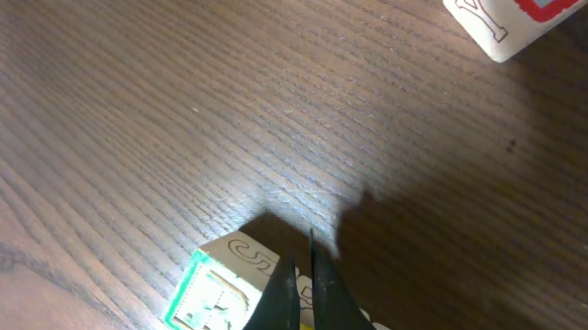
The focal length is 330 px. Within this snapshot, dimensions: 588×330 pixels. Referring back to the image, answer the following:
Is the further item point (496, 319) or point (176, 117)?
point (176, 117)

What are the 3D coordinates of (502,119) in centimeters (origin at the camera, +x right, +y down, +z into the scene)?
(6.8, -1.5, 10.6)

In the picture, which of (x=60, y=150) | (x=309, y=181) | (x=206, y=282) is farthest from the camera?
(x=60, y=150)

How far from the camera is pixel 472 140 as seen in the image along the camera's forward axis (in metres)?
0.11

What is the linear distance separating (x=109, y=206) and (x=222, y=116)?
0.224 ft

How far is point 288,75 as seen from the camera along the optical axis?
0.13m

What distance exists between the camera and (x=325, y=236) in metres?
0.12

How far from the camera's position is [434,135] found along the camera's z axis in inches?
4.40

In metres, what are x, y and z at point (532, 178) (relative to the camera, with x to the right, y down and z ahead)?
(0.077, 0.004, 0.104)

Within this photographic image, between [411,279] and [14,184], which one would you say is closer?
[411,279]

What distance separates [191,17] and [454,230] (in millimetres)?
132

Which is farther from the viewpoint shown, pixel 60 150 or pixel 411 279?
pixel 60 150

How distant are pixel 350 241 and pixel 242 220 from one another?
42 millimetres

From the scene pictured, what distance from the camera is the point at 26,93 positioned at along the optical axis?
0.531 ft

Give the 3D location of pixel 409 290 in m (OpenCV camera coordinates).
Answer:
(0.040, 0.043, 0.114)

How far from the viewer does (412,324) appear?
0.11m

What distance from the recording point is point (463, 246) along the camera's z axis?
0.358 ft

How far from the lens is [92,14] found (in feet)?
0.50

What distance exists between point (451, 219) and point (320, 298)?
2.51 inches

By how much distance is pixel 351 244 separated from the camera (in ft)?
0.39

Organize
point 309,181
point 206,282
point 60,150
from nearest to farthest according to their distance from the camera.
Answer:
point 206,282
point 309,181
point 60,150

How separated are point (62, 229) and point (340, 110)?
0.14m

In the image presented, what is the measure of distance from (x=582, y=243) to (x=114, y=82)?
18.7 centimetres
